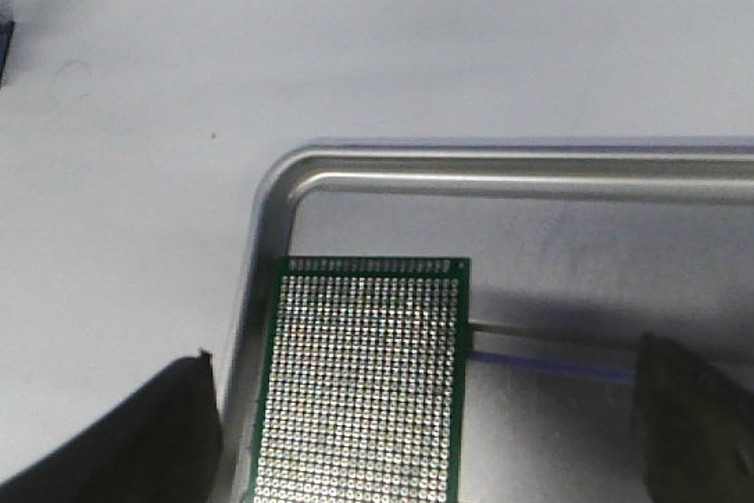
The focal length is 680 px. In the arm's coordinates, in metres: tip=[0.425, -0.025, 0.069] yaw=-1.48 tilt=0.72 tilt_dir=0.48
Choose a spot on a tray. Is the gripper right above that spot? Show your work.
Tray: pixel (724, 252)
Going straight down, the gripper lands at: (506, 405)
Offset right in the picture ~ 0.054 m
Offset up in the picture ~ 0.034 m
Picture right, in the arm's axes = (cos(yaw), sin(yaw)) = (cos(-1.48), sin(-1.48)) = (0.091, -0.996)
Picture up, in the arm's axes = (-sin(yaw), cos(yaw)) = (0.996, 0.091)
Move = offset right * picture right + offset up * picture up = 0.054 * (0.091, -0.996) + 0.034 * (0.996, 0.091) = (0.039, -0.051) m
New position = tip + move = (0.425, -0.025) + (0.039, -0.051) = (0.464, -0.076) m
Length of the move = sqrt(0.039**2 + (-0.051)**2) = 0.064 m
Lined up (within 0.02 m)? 0.064 >= 0.02, so no
